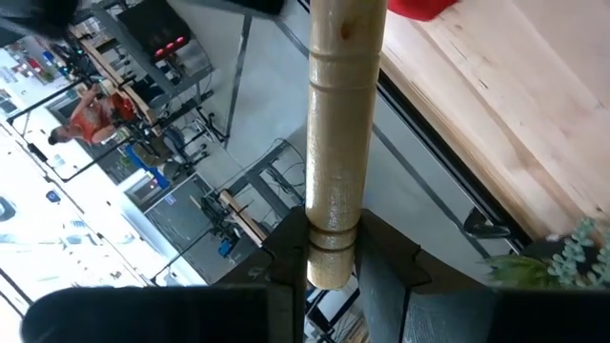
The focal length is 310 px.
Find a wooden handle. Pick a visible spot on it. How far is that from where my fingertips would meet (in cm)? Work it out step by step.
Where the fingertips would meet: pixel (335, 228), depth ≈ 11.0 cm
Wooden handle: pixel (348, 20), depth ≈ 6.2 cm
Forward = object depth - fingertip depth = 6.2 - 11.0 = -4.8 cm
Right of the fingertips ≈ -0.2 cm
Down from the fingertips ≈ -5.0 cm
Straight-line distance = √(forward² + right² + down²) = √((-4.8)² + (-0.2)² + (-5.0)²) = 6.9 cm
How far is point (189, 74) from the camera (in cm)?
330.6
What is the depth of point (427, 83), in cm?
41.3
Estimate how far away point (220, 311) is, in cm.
3.5
